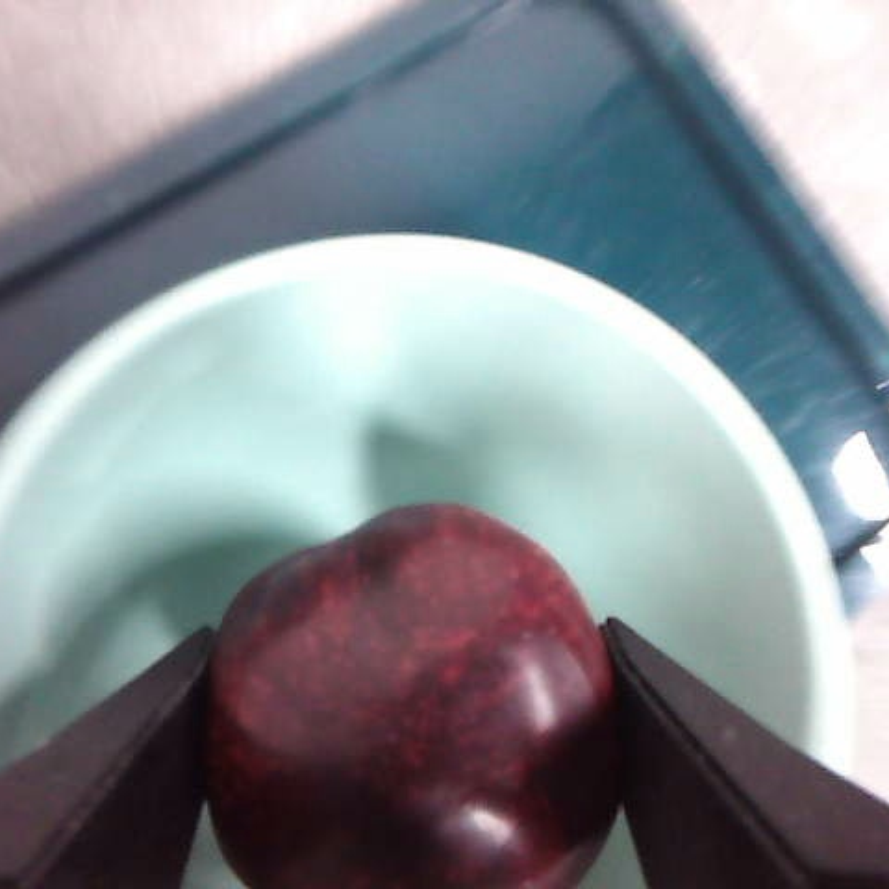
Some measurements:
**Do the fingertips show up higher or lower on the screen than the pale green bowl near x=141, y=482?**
lower

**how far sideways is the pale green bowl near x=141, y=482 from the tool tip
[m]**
left: 0.046

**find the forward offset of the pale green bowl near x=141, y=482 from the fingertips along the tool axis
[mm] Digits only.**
22

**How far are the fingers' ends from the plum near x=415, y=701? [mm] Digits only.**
29

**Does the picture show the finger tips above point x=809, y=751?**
yes

